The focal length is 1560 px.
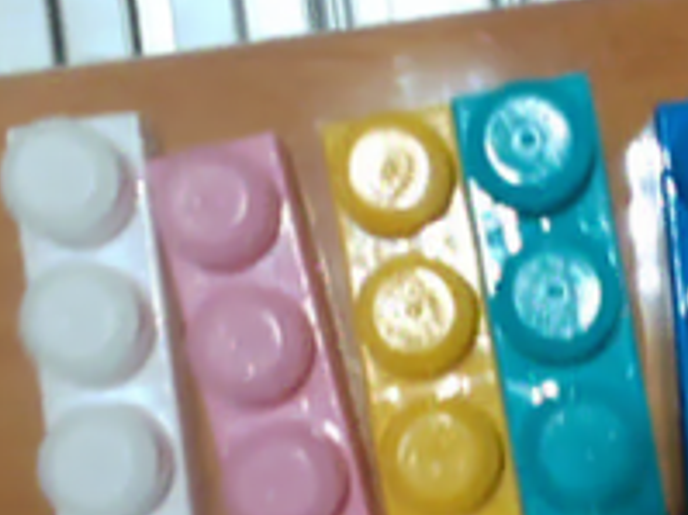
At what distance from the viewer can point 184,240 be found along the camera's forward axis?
1.154 feet

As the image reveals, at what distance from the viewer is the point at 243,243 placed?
353 millimetres

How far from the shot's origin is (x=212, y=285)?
36.5 centimetres

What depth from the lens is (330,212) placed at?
385 mm

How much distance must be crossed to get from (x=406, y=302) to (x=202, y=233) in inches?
1.88

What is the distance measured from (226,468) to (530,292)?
0.079 meters

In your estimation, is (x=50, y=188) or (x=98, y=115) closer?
(x=50, y=188)

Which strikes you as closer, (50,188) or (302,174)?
(50,188)

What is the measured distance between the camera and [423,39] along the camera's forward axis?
1.267 feet

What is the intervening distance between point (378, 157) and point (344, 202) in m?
0.013

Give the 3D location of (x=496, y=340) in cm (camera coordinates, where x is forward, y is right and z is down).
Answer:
(33.5, 3.3, 1.8)

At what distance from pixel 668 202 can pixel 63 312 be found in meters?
0.135

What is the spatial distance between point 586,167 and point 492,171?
21mm

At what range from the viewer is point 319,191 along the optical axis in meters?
0.385

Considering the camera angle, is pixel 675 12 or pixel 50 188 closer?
pixel 50 188

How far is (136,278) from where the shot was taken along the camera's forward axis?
367mm

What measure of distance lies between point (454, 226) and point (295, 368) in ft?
0.157

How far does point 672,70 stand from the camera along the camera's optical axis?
14.89 inches

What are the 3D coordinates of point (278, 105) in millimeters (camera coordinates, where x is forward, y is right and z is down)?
(389, -16, -37)

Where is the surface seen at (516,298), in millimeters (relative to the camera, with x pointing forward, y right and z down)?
(323, 36, 9)

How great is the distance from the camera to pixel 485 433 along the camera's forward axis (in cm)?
34.1
